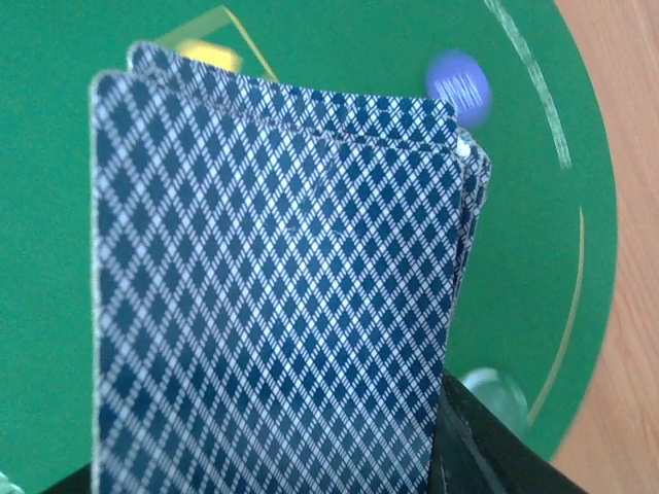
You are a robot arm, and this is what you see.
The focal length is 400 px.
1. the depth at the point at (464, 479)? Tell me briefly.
I'd say 6.8 cm.
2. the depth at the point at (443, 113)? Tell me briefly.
I'd say 7.6 cm.
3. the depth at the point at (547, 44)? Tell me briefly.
I'd say 28.7 cm.
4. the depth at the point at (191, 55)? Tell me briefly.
I'd say 20.8 cm.
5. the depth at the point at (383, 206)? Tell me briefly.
I'd say 6.8 cm.
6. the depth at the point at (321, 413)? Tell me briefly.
I'd say 7.0 cm.
